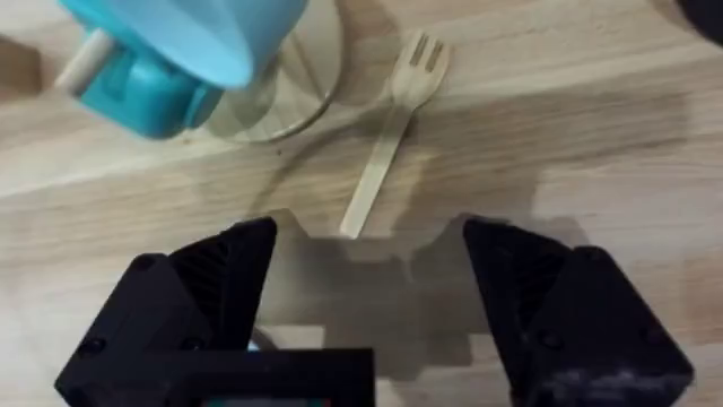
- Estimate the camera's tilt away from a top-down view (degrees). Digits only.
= 7
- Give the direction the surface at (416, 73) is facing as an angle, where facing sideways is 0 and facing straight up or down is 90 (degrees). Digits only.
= 89
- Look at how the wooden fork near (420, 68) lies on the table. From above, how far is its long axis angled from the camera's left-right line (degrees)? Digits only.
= 63
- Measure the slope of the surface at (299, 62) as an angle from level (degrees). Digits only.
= 4
